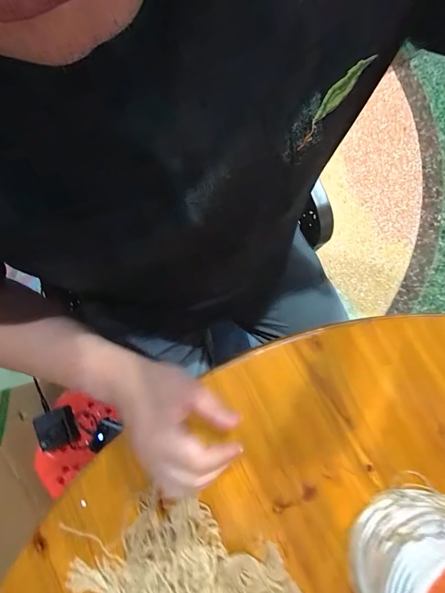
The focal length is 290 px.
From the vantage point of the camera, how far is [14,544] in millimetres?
566

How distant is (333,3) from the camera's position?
175mm

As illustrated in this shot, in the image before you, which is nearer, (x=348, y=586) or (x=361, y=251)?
(x=348, y=586)

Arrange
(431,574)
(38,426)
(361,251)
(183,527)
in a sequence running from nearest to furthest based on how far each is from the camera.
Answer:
(431,574) → (183,527) → (38,426) → (361,251)

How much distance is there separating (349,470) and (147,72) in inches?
21.16

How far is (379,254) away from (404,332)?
3.054 ft

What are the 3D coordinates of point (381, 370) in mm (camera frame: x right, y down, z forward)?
(216, 101, 403)

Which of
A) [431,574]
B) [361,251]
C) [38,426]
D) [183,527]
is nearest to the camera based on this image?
[431,574]

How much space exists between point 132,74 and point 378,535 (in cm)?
58.8

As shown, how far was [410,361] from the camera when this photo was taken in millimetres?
407

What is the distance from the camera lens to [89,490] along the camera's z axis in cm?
37.1

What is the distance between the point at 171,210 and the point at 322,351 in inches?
11.02

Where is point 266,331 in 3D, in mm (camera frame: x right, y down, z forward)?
(91, 73, 607)

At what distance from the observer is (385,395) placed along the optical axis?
39.9 centimetres

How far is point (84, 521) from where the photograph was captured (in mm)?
364

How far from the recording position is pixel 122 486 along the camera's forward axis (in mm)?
374

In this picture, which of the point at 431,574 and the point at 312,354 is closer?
the point at 431,574

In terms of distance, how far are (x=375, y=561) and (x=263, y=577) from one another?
13.3 centimetres

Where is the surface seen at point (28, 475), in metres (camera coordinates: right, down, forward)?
(-0.462, 0.425, 0.672)

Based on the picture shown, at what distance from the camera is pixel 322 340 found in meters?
0.406

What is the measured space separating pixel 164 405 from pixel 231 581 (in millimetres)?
260

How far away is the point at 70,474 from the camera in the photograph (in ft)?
2.070

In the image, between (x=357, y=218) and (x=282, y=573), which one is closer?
(x=282, y=573)
